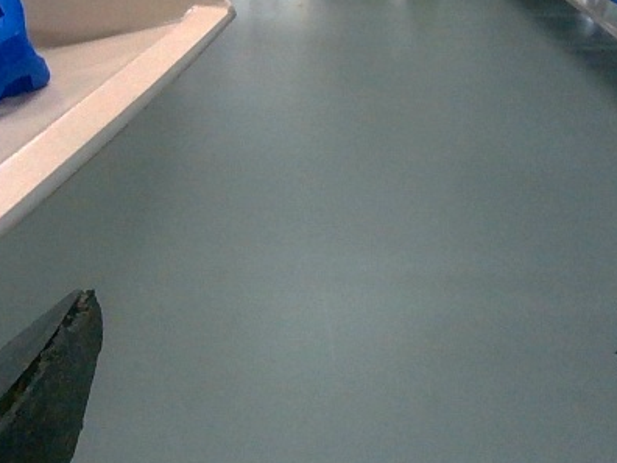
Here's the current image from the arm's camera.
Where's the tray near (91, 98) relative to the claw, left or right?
Left
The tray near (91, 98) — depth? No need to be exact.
About 24 centimetres
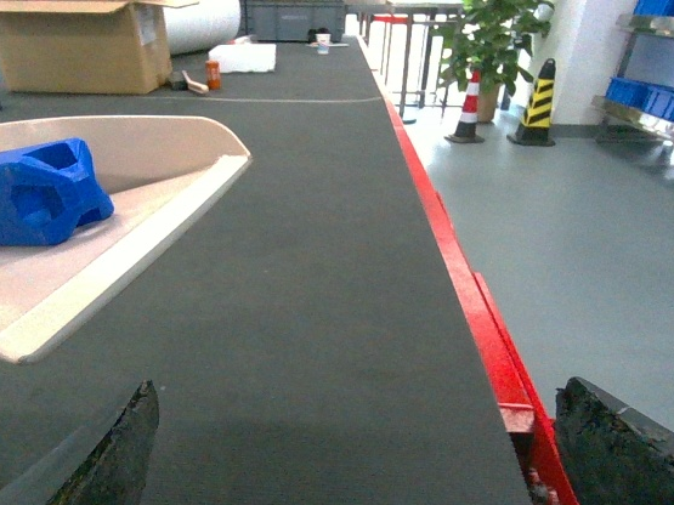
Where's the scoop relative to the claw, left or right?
Left
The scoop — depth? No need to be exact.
About 26 centimetres
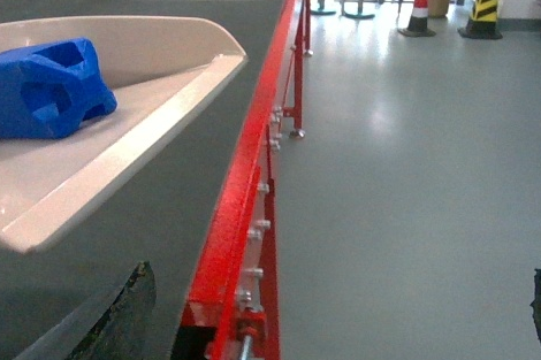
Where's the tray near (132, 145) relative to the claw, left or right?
Left
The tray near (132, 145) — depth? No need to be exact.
About 22 centimetres
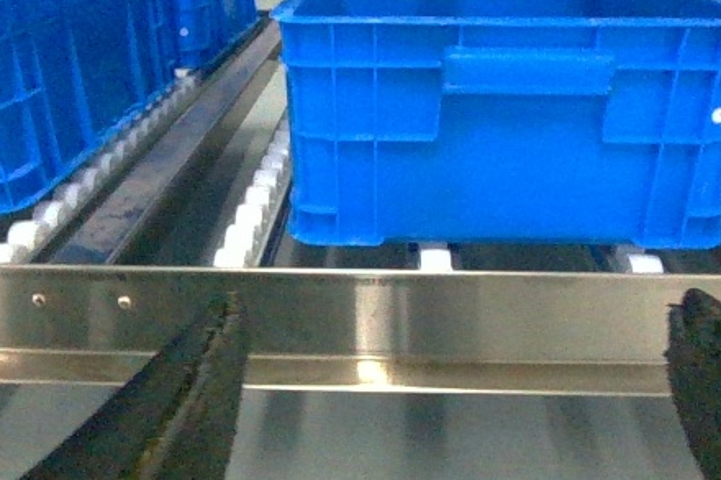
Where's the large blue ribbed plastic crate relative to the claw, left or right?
Right
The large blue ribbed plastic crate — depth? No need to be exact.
About 42 centimetres
